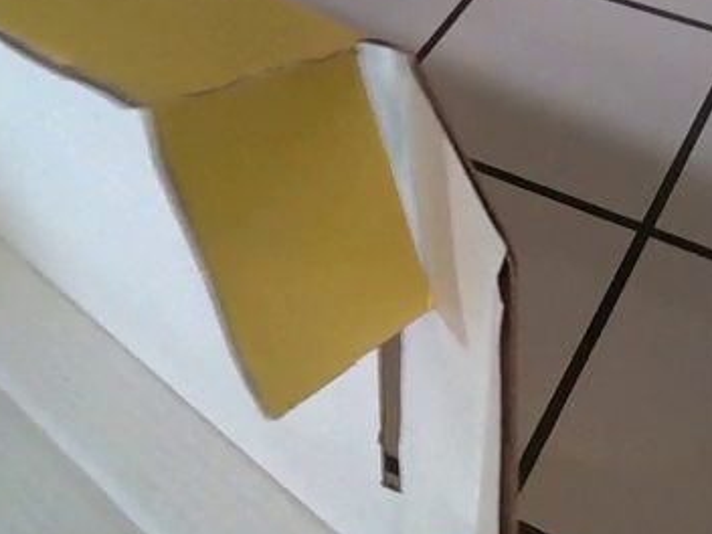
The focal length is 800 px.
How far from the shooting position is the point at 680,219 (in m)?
0.234

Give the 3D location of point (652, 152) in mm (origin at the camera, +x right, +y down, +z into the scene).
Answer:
(96, -37, 250)

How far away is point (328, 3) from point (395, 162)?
9.51 inches

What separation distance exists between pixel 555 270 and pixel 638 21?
0.120m

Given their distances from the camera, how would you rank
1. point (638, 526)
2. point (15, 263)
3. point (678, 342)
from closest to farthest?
point (638, 526) < point (678, 342) < point (15, 263)

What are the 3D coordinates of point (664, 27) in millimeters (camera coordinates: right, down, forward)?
(113, -89, 285)

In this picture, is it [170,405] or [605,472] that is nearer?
[605,472]

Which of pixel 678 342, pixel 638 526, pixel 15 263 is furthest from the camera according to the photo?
pixel 15 263

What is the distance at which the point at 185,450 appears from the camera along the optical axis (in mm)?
211

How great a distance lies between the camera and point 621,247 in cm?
23.1

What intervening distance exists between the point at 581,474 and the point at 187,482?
0.099 metres

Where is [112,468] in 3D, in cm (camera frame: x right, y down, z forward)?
(-6.1, 5.1, 21.1)

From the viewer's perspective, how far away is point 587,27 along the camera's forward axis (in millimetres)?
290

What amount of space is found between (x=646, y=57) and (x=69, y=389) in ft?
0.709

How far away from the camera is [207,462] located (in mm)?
208

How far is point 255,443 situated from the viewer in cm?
19.8

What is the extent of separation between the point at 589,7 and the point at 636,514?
0.641 ft

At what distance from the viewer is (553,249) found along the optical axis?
23.3cm

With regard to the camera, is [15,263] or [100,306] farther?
[15,263]

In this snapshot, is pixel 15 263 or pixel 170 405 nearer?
pixel 170 405

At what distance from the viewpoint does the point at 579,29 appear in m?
0.289

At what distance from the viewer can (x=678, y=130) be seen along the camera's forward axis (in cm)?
25.5
